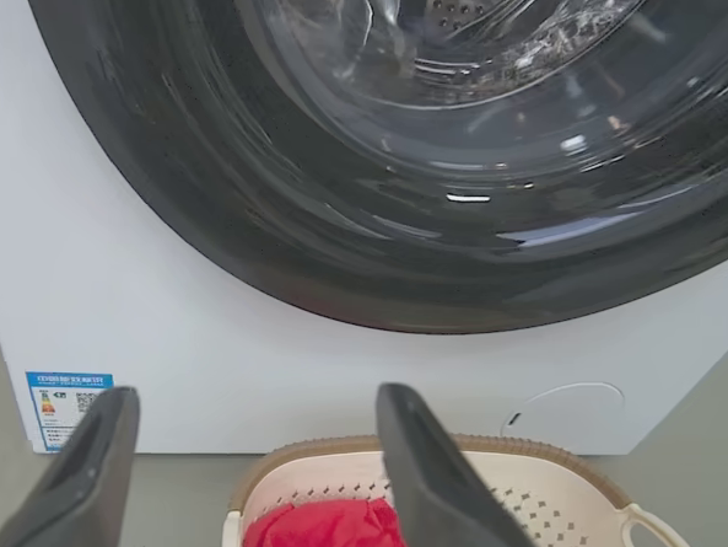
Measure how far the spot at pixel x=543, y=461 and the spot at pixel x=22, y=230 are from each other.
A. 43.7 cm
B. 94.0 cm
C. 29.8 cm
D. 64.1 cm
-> A
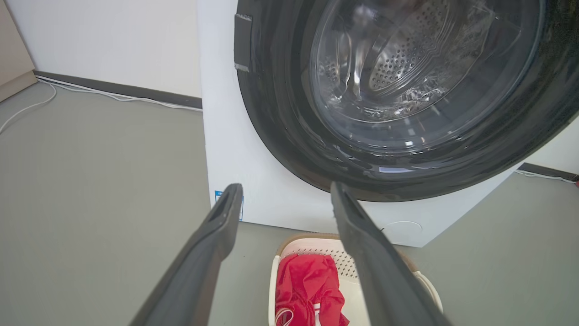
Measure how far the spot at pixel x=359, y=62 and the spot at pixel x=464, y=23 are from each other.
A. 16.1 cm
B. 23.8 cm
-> A
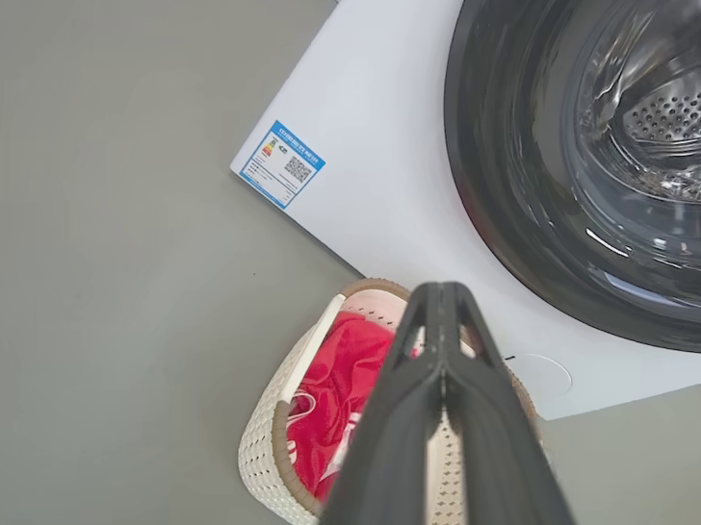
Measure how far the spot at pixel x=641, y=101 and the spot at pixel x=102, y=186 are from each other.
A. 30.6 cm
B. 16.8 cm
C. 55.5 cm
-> C
